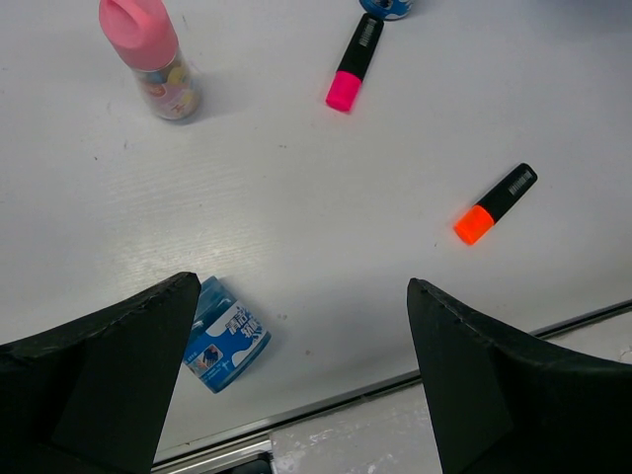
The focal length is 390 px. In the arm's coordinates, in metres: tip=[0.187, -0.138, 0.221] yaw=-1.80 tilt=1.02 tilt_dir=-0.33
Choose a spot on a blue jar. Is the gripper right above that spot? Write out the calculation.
Blue jar: pixel (227, 338)
Where the gripper would land: (273, 288)
Offset right in the picture: about -0.036 m
Offset up in the picture: about -0.038 m
Picture right, in the arm's axes = (cos(yaw), sin(yaw)) = (cos(-1.80), sin(-1.80)) = (-0.227, -0.974)
Picture up, in the arm's axes = (-sin(yaw), cos(yaw)) = (0.974, -0.227)
Move = offset right * picture right + offset up * picture up = -0.036 * (-0.227, -0.974) + (-0.038) * (0.974, -0.227) = (-0.029, 0.044) m
Goal = tip + move = (0.187, -0.138) + (-0.029, 0.044) = (0.158, -0.094) m
Distance to move = sqrt((-0.029)^2 + 0.044^2) = 0.053 m
Lined up (within 0.02 m)? 0.053 >= 0.02, so no
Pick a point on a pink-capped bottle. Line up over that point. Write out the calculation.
Pink-capped bottle: pixel (136, 27)
Where the gripper would land: (273, 288)
Offset right in the picture: about -0.094 m
Offset up in the picture: about 0.157 m
Picture right, in the arm's axes = (cos(yaw), sin(yaw)) = (cos(-1.80), sin(-1.80)) = (-0.227, -0.974)
Picture up, in the arm's axes = (-sin(yaw), cos(yaw)) = (0.974, -0.227)
Move = offset right * picture right + offset up * picture up = -0.094 * (-0.227, -0.974) + 0.157 * (0.974, -0.227) = (0.174, 0.056) m
Goal = tip + move = (0.187, -0.138) + (0.174, 0.056) = (0.361, -0.082) m
Distance to move = sqrt(0.174^2 + 0.056^2) = 0.183 m
Lined up before the move (within 0.02 m)? 0.183 >= 0.02, so no
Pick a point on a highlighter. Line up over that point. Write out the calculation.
Highlighter: pixel (486, 212)
Where the gripper would land: (273, 288)
Offset right in the picture: about 0.202 m
Offset up in the picture: about 0.075 m
Picture right, in the arm's axes = (cos(yaw), sin(yaw)) = (cos(-1.80), sin(-1.80)) = (-0.227, -0.974)
Picture up, in the arm's axes = (-sin(yaw), cos(yaw)) = (0.974, -0.227)
Move = offset right * picture right + offset up * picture up = 0.202 * (-0.227, -0.974) + 0.075 * (0.974, -0.227) = (0.027, -0.214) m
Goal = tip + move = (0.187, -0.138) + (0.027, -0.214) = (0.214, -0.352) m
Distance to move = sqrt(0.027^2 + (-0.214)^2) = 0.216 m
Lined up before the move (within 0.02 m)? 0.216 >= 0.02, so no
